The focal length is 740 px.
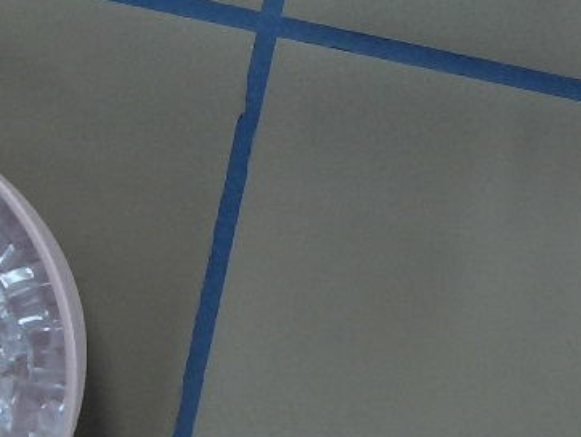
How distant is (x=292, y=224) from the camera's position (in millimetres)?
361

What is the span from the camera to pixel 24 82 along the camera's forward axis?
0.365 meters

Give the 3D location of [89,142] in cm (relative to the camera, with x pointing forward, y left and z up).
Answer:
(36.4, 9.7, 3.7)

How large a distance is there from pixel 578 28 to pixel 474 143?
7.5 centimetres

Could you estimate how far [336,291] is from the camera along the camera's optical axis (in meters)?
0.360

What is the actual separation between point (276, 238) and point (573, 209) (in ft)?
0.477

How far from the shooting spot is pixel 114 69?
364 millimetres

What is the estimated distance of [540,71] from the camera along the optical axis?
0.357m

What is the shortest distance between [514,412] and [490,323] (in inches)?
1.78

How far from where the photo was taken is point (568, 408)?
35.7 centimetres

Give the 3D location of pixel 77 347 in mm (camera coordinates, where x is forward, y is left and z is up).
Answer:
(283, 80, -49)

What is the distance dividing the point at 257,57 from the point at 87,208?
0.110 m

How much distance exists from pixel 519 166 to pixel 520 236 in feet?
0.113

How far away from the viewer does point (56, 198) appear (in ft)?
1.195

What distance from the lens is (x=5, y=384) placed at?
31.3 centimetres

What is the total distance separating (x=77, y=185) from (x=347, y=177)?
13.0 centimetres

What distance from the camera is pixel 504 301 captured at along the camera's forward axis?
0.358 meters

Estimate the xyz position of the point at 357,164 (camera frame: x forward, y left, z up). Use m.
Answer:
(0.360, -0.032, 0.026)
